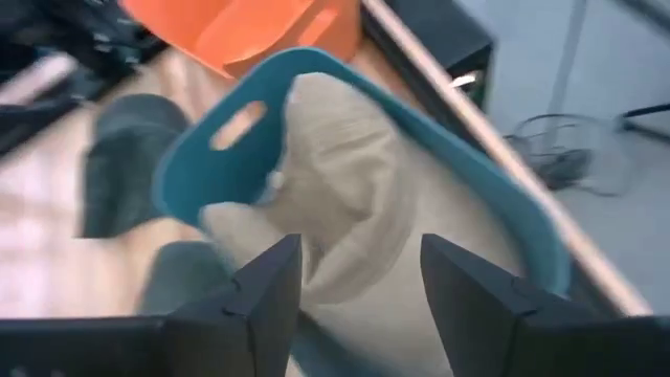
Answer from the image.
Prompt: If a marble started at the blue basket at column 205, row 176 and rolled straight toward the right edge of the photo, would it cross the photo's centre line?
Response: Yes.

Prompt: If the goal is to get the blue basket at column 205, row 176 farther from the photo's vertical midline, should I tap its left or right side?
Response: Right.

